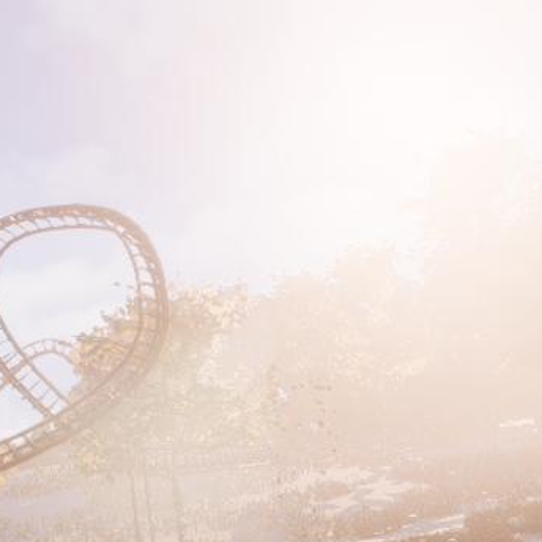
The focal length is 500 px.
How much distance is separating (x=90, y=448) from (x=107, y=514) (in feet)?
75.8

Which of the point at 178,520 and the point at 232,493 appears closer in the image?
the point at 178,520

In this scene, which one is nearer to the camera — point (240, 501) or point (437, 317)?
point (240, 501)

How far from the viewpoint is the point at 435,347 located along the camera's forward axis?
60.1 m

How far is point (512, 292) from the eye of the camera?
55.6 meters

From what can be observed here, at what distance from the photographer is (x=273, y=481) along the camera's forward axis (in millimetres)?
57242

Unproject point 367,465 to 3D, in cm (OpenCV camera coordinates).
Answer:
(1081, 2193, 5483)

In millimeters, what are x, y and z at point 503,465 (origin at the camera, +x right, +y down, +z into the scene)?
(22912, 19381, 48415)

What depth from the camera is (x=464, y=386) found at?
65576 mm

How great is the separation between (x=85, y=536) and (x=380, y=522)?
2591 centimetres

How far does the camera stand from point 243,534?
1534 inches

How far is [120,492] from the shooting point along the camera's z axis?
195 ft

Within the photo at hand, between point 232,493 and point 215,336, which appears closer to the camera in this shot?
point 215,336

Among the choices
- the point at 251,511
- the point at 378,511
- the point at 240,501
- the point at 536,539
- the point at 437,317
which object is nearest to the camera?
the point at 536,539

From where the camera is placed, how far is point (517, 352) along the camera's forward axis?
5705cm

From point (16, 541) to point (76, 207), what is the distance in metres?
36.6

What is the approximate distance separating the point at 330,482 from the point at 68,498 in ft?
113

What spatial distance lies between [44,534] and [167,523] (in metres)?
13.4

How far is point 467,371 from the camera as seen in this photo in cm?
6522

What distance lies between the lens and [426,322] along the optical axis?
61.5 meters

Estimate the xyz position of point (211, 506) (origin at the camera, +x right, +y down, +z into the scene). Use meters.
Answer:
(-5.74, 23.13, 47.66)

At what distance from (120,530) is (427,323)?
142 feet

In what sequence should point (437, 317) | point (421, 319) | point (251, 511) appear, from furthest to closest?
point (437, 317) > point (421, 319) > point (251, 511)
